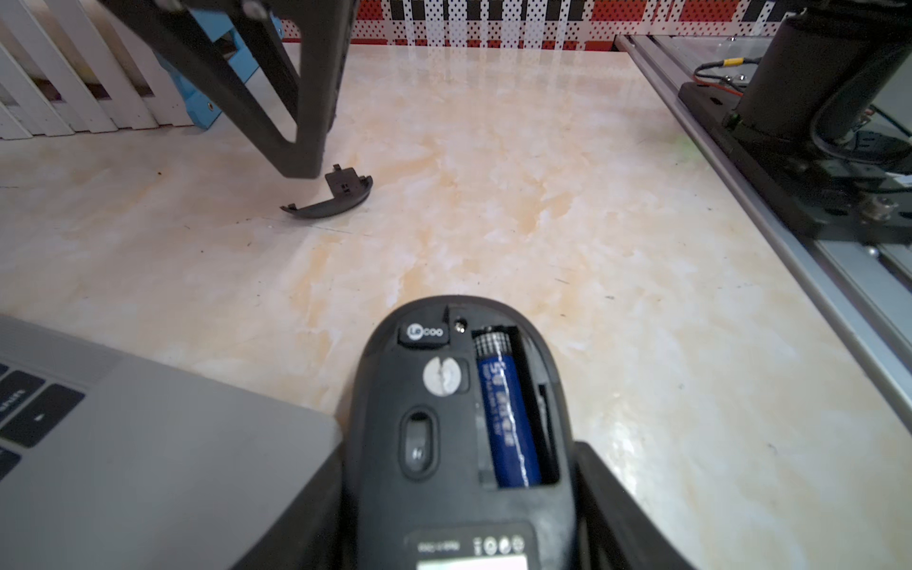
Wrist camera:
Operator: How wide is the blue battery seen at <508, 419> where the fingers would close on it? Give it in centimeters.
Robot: 1.0 centimeters
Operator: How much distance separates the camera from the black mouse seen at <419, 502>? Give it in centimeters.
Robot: 6.9 centimeters
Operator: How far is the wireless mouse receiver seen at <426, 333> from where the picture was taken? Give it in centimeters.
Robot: 9.1 centimeters
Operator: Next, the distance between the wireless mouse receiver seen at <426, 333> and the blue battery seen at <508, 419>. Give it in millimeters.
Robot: 30 millimeters
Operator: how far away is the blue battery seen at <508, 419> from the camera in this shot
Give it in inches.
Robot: 3.2 inches
